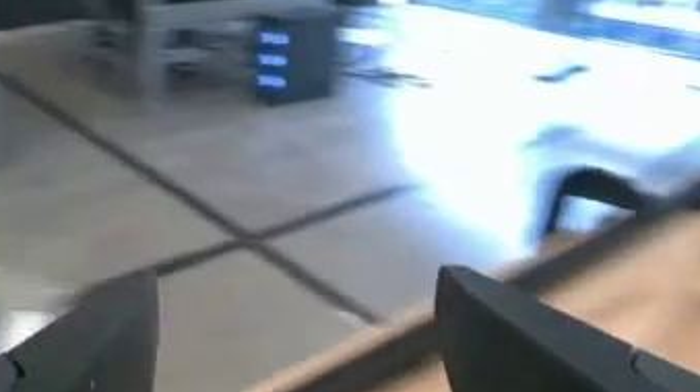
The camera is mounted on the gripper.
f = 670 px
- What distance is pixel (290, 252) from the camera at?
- roughly 7.7 feet
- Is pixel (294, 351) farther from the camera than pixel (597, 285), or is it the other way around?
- pixel (294, 351)
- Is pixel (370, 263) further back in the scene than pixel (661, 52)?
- no
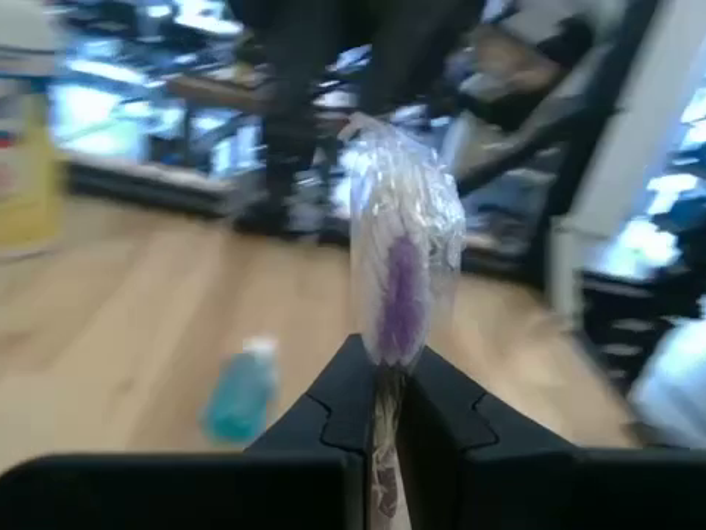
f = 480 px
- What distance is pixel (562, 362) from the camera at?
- roughly 1.6 feet
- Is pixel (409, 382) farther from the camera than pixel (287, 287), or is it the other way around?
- pixel (287, 287)
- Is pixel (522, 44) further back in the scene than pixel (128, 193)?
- no
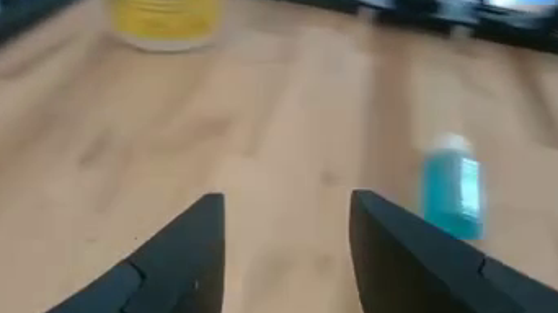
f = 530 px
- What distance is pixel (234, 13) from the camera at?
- roughly 1.9 feet
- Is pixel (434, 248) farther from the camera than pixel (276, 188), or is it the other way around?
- pixel (276, 188)
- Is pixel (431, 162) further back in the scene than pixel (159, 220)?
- yes
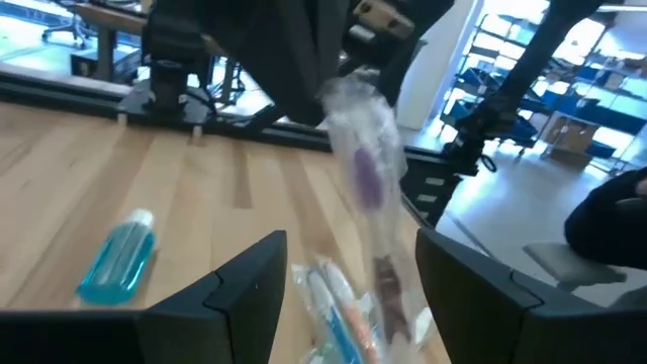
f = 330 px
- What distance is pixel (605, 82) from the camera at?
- roughly 13.5 feet
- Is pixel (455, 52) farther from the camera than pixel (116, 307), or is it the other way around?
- pixel (455, 52)
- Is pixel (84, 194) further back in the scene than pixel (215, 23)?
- yes
